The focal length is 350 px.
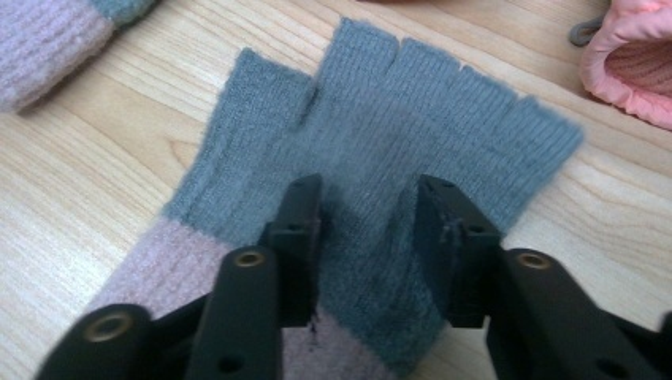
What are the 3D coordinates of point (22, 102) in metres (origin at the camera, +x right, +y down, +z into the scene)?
(-0.112, -0.031, 0.122)

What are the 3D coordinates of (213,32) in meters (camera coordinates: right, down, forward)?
(-0.052, -0.066, 0.145)

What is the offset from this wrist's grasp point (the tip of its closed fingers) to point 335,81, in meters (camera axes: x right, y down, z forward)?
(-0.009, -0.042, 0.001)

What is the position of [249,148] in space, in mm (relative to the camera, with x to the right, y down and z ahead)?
(-26, -13, 106)

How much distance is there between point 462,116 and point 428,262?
49 mm

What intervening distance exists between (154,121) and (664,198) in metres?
0.186

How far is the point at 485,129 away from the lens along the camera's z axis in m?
0.103

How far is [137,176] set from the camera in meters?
0.123

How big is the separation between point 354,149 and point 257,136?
3.0cm

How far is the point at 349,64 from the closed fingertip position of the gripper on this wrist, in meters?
0.049

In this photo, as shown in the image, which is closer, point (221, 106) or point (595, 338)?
point (595, 338)

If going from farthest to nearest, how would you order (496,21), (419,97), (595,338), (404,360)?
(496,21) → (419,97) → (404,360) → (595,338)

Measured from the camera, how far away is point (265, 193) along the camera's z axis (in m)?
0.101

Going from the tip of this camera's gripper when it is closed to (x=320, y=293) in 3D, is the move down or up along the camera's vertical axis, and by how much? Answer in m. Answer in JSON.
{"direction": "down", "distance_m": 0.021}

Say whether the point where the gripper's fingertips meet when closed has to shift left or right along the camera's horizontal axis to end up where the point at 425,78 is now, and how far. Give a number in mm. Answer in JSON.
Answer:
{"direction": "right", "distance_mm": 20}

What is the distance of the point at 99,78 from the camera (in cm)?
13.7

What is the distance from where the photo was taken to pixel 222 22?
0.147 metres

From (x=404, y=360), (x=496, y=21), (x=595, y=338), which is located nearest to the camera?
(x=595, y=338)

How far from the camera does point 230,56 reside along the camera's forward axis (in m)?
0.141

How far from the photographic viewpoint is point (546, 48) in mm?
141

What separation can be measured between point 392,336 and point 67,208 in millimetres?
117

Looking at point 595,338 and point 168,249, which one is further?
point 168,249

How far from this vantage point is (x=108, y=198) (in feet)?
0.395

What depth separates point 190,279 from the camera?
0.108m

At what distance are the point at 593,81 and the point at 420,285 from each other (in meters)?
0.100

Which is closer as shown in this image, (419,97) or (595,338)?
(595,338)

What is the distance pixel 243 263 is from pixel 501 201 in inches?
2.91
